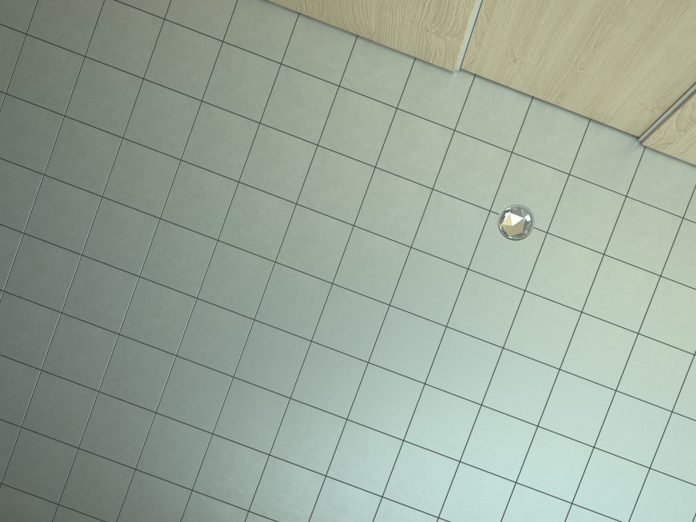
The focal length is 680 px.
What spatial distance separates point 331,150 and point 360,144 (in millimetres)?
153

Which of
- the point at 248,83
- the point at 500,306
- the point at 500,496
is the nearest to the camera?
the point at 500,496

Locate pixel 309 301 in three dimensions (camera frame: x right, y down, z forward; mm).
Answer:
(-205, 212, 3676)

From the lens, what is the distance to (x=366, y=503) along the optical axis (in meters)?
3.43

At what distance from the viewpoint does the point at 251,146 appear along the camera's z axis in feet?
12.7

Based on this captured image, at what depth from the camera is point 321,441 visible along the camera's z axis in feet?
11.5

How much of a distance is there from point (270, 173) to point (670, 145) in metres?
2.06

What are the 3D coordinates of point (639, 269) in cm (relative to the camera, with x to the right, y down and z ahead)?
(154, 5, 372)

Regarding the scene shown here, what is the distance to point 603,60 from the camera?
11.2ft

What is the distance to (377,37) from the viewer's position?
3926 millimetres

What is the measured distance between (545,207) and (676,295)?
33.0 inches

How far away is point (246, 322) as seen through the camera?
365 centimetres

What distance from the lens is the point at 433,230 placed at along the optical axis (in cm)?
376

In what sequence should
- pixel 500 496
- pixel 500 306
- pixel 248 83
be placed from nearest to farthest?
pixel 500 496 < pixel 500 306 < pixel 248 83

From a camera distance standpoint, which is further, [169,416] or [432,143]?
[432,143]

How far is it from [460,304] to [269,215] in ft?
3.66

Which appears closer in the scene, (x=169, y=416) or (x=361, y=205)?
(x=169, y=416)

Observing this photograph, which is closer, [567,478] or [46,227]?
[567,478]

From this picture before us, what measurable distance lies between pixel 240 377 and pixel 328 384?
469 mm

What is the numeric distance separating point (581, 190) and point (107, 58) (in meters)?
2.57

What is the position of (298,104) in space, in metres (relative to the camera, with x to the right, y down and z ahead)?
(-0.26, -0.78, 3.91)

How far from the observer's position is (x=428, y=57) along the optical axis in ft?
12.8

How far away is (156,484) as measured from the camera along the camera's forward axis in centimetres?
345
